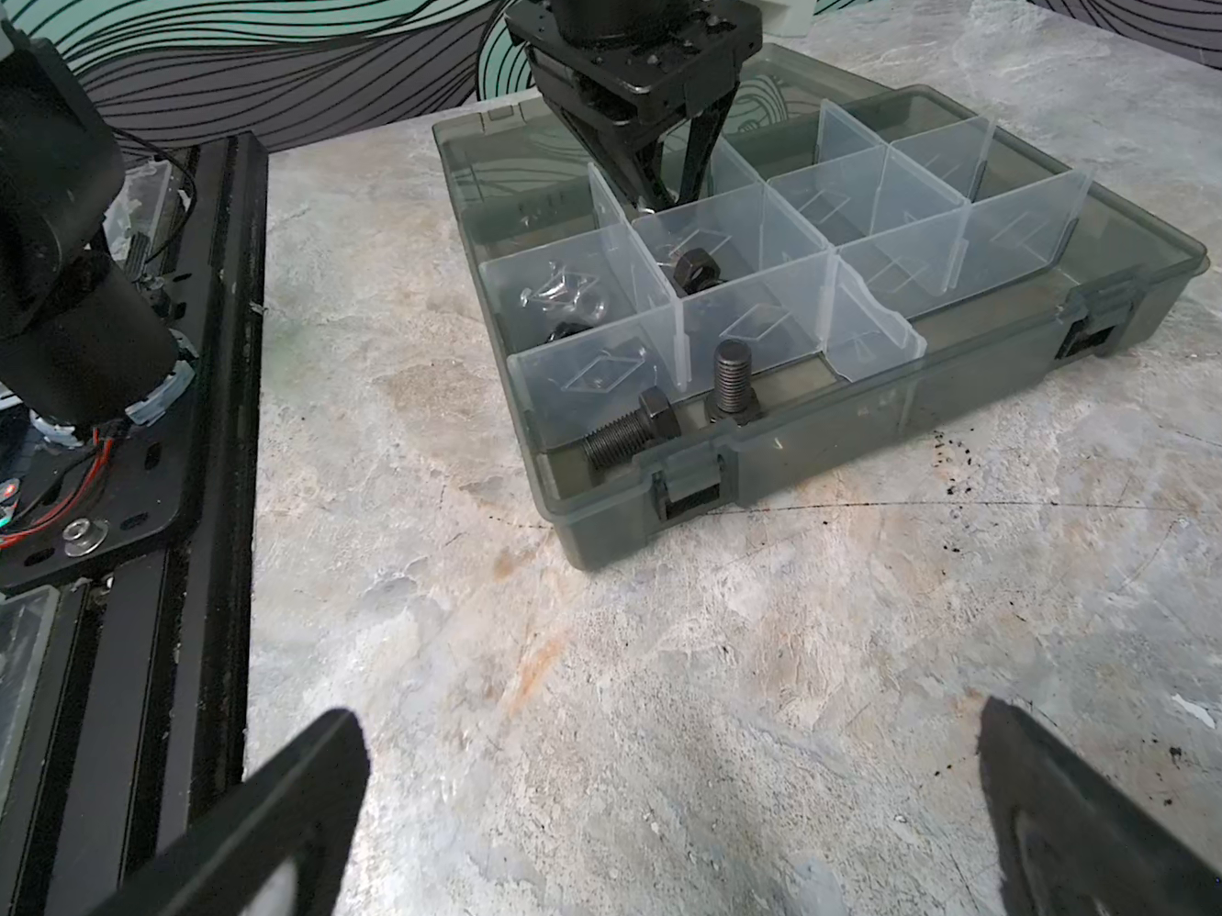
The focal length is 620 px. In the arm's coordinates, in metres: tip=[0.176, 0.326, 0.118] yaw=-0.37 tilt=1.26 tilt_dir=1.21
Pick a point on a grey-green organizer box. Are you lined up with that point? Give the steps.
Grey-green organizer box: pixel (1082, 299)
Going straight down, the gripper lands at: (678, 885)
Offset right in the picture ~ 0.173 m
Offset up in the picture ~ 0.171 m
Picture right, in the arm's axes = (cos(yaw), sin(yaw)) = (cos(-0.37), sin(-0.37)) = (0.932, -0.362)
Picture up, in the arm's axes = (-sin(yaw), cos(yaw)) = (0.362, 0.932)
Move = offset right * picture right + offset up * picture up = 0.173 * (0.932, -0.362) + 0.171 * (0.362, 0.932) = (0.223, 0.097) m
New position = tip + move = (0.176, 0.326) + (0.223, 0.097) = (0.399, 0.423) m
Distance to move = sqrt(0.223**2 + 0.097**2) = 0.243 m
Lined up (within 0.02 m)? 0.243 >= 0.02, so no
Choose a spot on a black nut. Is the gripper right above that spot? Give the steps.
Black nut: pixel (697, 269)
Going straight down, the gripper lands at: (678, 885)
Offset right in the picture ~ 0.017 m
Offset up in the picture ~ 0.229 m
Picture right, in the arm's axes = (cos(yaw), sin(yaw)) = (cos(-0.37), sin(-0.37)) = (0.932, -0.362)
Picture up, in the arm's axes = (-sin(yaw), cos(yaw)) = (0.362, 0.932)
Move = offset right * picture right + offset up * picture up = 0.017 * (0.932, -0.362) + 0.229 * (0.362, 0.932) = (0.099, 0.207) m
New position = tip + move = (0.176, 0.326) + (0.099, 0.207) = (0.275, 0.533) m
Distance to move = sqrt(0.099**2 + 0.207**2) = 0.229 m
Lined up (within 0.02 m)? 0.229 >= 0.02, so no
